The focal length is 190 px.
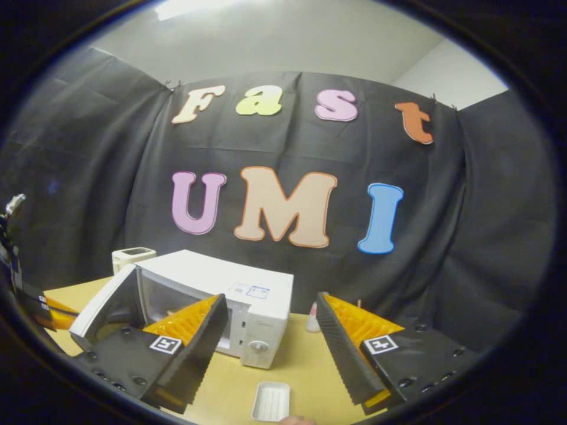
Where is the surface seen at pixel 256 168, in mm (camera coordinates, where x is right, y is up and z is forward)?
(-112, 210, 771)

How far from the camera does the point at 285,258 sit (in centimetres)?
74.1

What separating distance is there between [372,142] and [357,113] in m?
0.194

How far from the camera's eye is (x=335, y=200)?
29.14 inches

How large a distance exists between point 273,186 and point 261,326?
58.4 centimetres

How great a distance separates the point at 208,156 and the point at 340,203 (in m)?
0.636

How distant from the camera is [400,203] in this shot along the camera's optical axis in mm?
711

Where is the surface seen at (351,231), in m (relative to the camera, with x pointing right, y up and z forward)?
(0.275, -0.086, 0.725)

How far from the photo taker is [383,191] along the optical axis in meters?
0.721

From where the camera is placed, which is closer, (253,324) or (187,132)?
(253,324)

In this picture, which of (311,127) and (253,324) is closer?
(253,324)

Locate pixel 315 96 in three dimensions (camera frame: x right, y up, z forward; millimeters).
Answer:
(168, 670, 788)

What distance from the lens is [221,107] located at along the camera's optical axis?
0.828m

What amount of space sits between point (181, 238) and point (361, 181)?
85.3cm

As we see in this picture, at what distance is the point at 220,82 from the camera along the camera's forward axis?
84.4 centimetres

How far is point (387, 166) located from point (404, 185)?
0.393ft

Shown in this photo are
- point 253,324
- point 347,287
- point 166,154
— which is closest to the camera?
point 253,324

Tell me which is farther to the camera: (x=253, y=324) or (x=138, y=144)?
(x=138, y=144)

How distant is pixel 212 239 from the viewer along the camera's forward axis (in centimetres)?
76.8

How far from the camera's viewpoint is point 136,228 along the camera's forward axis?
2.698 feet

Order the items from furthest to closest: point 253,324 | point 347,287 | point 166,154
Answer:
point 166,154 > point 347,287 > point 253,324

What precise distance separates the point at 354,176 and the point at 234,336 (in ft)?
2.492

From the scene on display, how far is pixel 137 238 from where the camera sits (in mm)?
817
